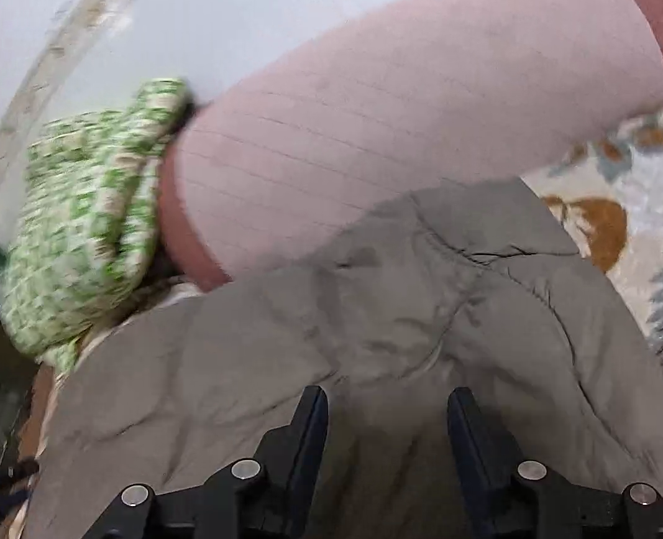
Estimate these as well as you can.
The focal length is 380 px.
[request] For this image, determine the depth of the crumpled grey-brown padded garment at pixel <368, 304>.
Options: 2.3 in | 6.7 in | 11.6 in | 3.9 in
[reply] 6.7 in
[request] Compute the norm of the vector from the green-checked knit cushion at pixel <82, 217> to the surface at <595, 10>.
Options: 45.0 in | 27.4 in | 16.6 in
[reply] 27.4 in
[request] Please give distance of the pink bolster at pixel <411, 117> from the crumpled grey-brown padded garment at pixel <368, 304>.
Options: 5.3 in | 11.2 in
[reply] 11.2 in
[request] Estimate the camera's range to the surface at <620, 49>.
Options: 11.4 in | 6.7 in
[reply] 11.4 in
